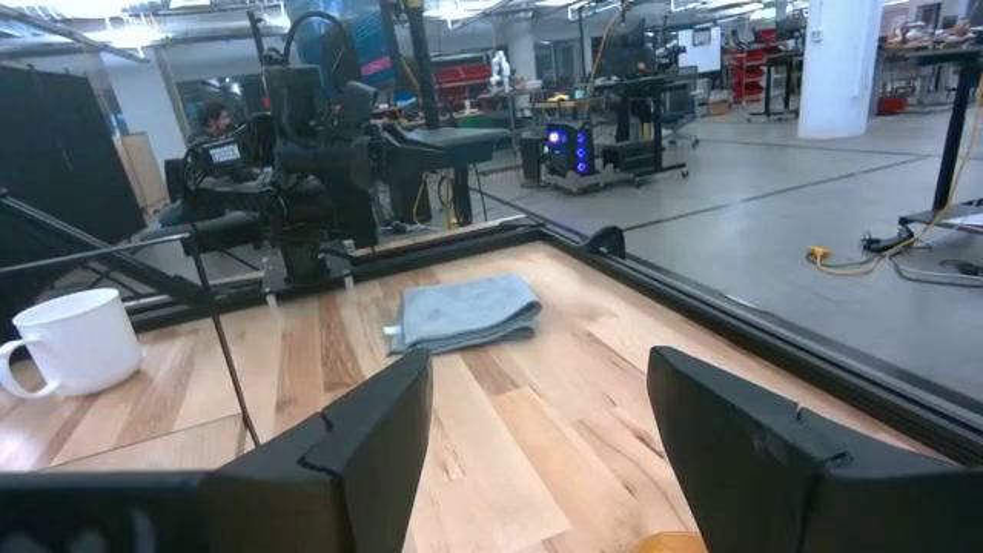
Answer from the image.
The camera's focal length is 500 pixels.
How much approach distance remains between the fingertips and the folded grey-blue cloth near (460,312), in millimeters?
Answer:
409
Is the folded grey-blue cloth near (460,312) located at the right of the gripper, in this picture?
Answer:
No.
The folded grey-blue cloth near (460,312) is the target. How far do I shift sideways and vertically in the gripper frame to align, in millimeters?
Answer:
left 48 / down 175
